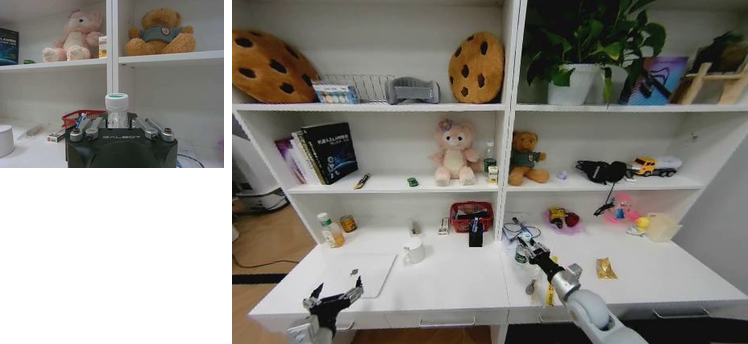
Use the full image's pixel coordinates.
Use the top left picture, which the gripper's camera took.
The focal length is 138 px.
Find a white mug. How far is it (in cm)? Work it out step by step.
Position in the image: (5, 140)
Opposite edges: (7, 125), (7, 155)
Apparent span = 155 − 125 = 30 px
Physical span ≈ 10.8 cm
Distance from the camera = focal length × physical span / apparent span = 138 × 10.8 / 30 = 49.7 cm
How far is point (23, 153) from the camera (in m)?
0.514
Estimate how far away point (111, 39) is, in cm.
42.7
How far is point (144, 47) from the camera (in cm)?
41.1
